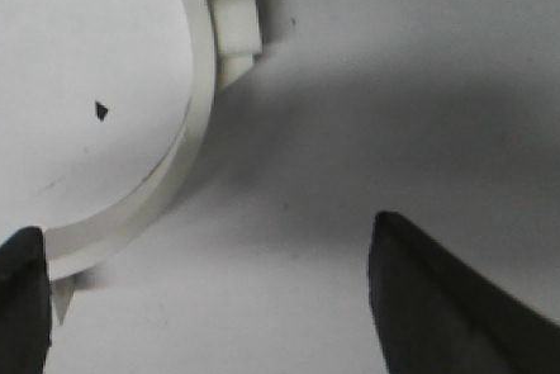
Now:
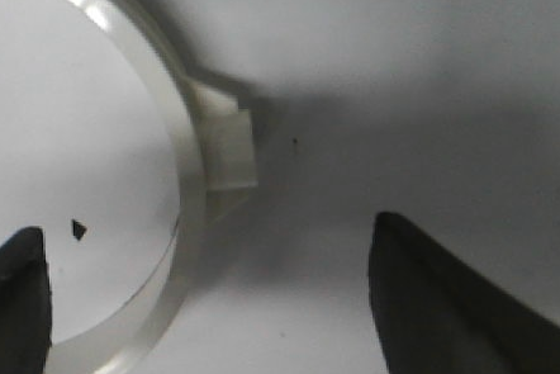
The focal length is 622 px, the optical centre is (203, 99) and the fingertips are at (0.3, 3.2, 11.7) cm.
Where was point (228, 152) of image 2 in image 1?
[235, 20]
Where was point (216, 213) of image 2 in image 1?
[222, 81]
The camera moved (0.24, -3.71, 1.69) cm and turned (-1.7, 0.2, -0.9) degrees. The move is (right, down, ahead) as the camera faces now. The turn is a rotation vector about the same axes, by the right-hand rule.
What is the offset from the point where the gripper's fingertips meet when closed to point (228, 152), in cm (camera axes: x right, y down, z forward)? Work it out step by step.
Match in image 1: (235, 20)
Lens distortion: small
With the camera's turn undone = (235, 20) rotated by (1.7, -0.2, 0.9) degrees = (234, 2)
Disparity in y = 2 - 152 = -150 px
Pixels from centre = 2 - 99 = -97 px
Depth = (focal length * move down - pixels from centre * move ahead) / disparity = (622 * (-3.71) - (-97) * 1.69) / (-150) = (-2307.62 - (-163.93)) / (-150) = -2143.69 / (-150) = 14.3 cm
Right of the camera = (x - centre x) * depth / focal length = (228 - 203) * 14.3 / 622 = 0.6 cm
Down from the camera = (y - centre y) * depth / focal length = (152 - 99) * 14.3 / 622 = 1.2 cm
Offset = (right, down, depth) - fingertips = (0.6, 1.2, 14.3) - (0.3, 3.2, 11.7) = (0.3, -2.0, 2.6) cm
Would the fingertips close on that exact spot? no
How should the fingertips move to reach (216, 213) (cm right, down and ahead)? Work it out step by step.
Match in image 1: (222, 81)
Lens distortion: small
With the camera's turn undone = (222, 81) rotated by (1.7, -0.2, 0.9) degrees = (220, 63)
Disparity in y = 63 - 213 = -150 px
Pixels from centre = 63 - 99 = -36 px
Depth = (focal length * move down - pixels from centre * move ahead) / disparity = (622 * (-3.71) - (-36) * 1.69) / (-150) = (-2307.62 - (-60.84)) / (-150) = -2246.78 / (-150) = 15.0 cm
Right of the camera = (x - centre x) * depth / focal length = (216 - 203) * 15.0 / 622 = 0.3 cm
Down from the camera = (y - centre y) * depth / focal length = (213 - 99) * 15.0 / 622 = 2.7 cm
Offset = (right, down, depth) - fingertips = (0.3, 2.7, 15.0) - (0.3, 3.2, 11.7) = (0.0, -0.5, 3.3) cm
Would the fingertips close on that exact spot? no
